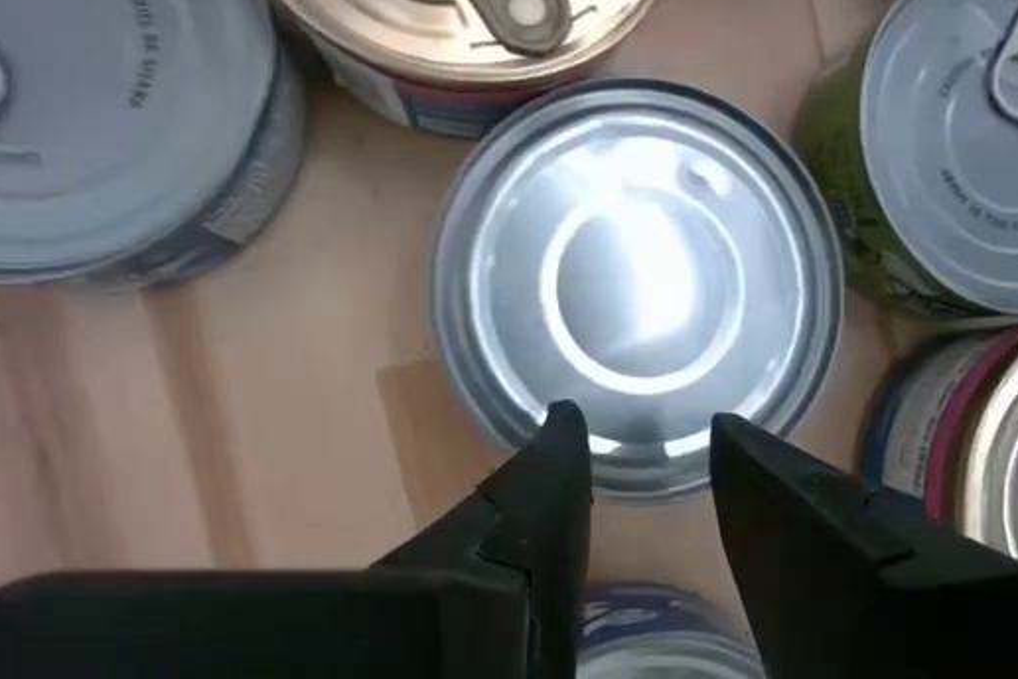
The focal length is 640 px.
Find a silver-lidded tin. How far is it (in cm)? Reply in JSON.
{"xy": [638, 283], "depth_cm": 12.7}
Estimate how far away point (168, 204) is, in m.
0.111
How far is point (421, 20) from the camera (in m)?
0.112
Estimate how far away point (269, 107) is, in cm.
11.8
